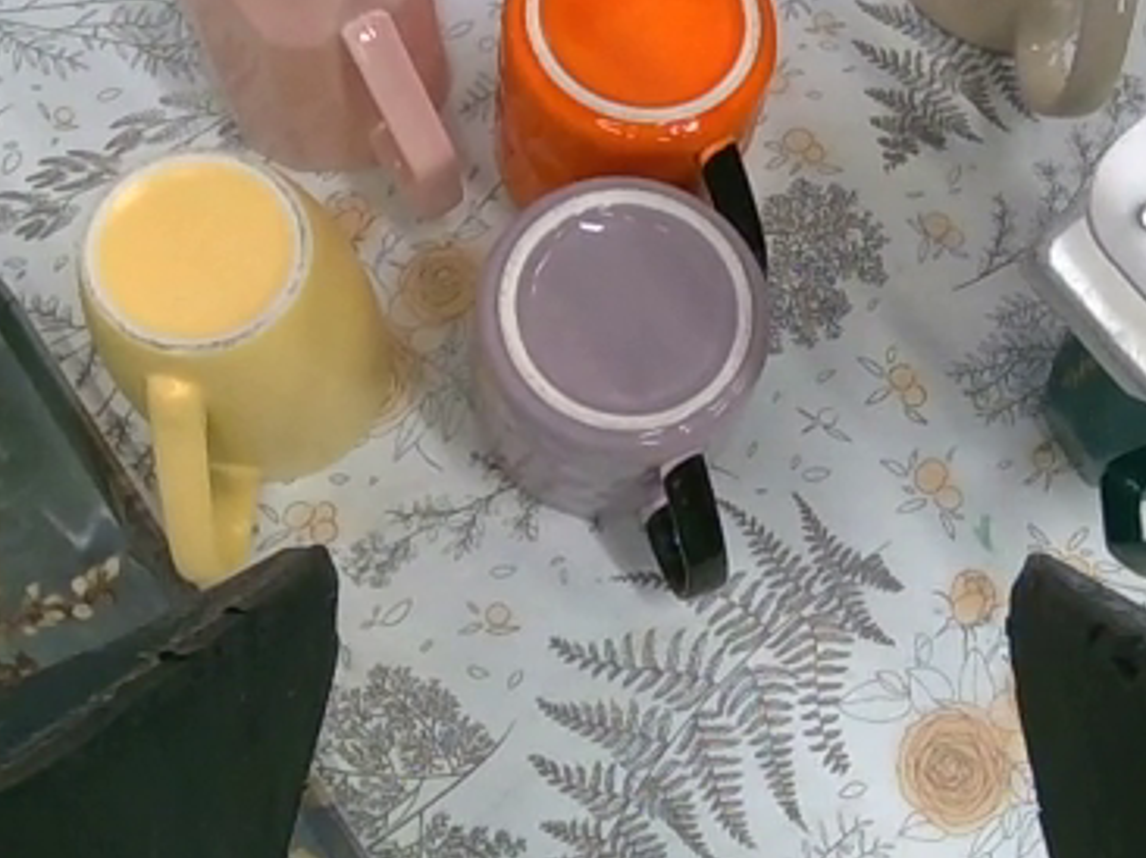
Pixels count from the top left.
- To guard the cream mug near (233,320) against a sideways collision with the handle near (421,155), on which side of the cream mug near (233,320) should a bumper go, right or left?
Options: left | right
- right
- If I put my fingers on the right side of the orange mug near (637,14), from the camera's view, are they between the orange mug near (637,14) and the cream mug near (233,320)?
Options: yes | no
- no
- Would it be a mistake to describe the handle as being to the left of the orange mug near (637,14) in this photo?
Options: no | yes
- no
